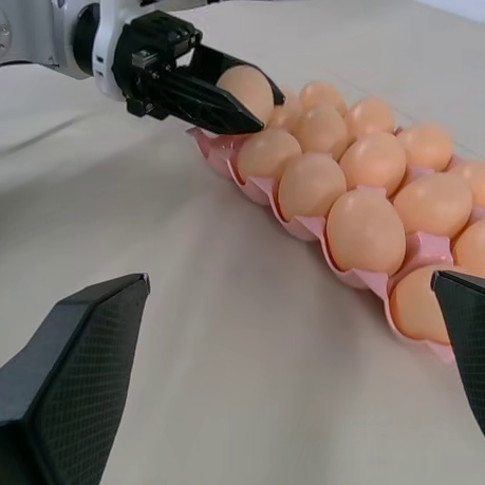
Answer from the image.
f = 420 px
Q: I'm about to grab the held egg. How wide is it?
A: Something like 3.7cm.
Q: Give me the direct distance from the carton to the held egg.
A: ~9.6cm
